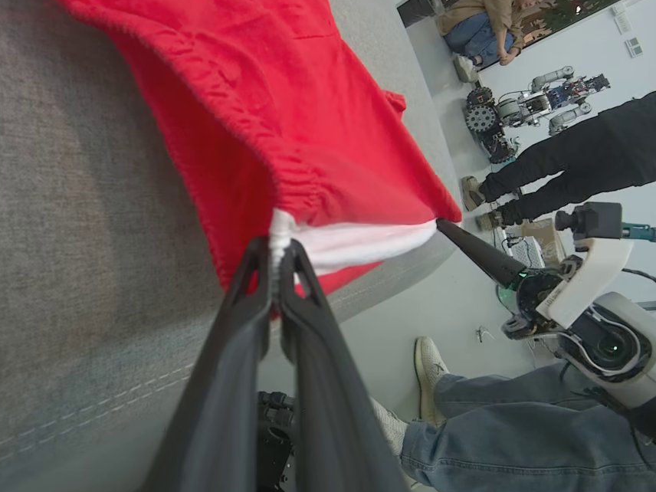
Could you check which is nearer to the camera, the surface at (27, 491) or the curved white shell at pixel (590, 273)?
surface at (27, 491)

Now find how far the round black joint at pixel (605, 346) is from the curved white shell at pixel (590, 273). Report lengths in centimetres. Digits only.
6.3

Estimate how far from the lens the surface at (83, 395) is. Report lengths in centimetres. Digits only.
11.3

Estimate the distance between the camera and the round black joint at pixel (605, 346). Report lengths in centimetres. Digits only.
31.2

